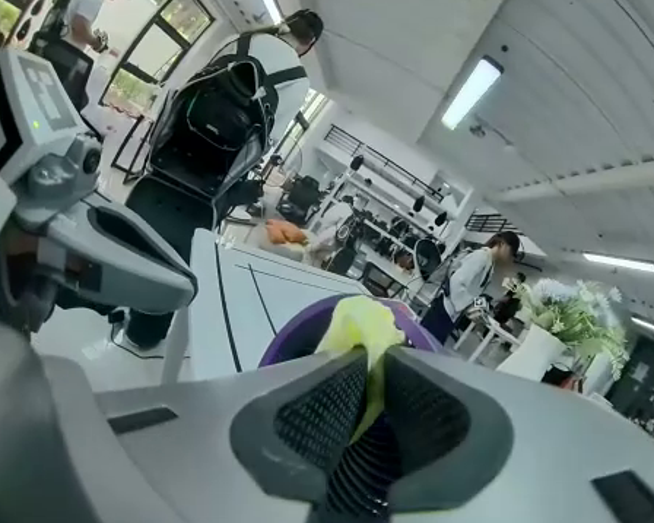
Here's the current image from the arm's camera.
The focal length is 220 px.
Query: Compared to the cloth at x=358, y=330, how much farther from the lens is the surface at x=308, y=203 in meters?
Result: 3.54 m
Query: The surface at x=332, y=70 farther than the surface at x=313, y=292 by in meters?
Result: 2.35 m
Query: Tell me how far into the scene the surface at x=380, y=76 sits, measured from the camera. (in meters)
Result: 2.35 m
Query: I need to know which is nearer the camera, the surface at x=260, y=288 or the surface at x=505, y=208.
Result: The surface at x=260, y=288
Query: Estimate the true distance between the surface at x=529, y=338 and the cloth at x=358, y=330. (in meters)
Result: 0.39 m
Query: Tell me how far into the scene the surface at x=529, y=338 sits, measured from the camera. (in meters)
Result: 0.28 m
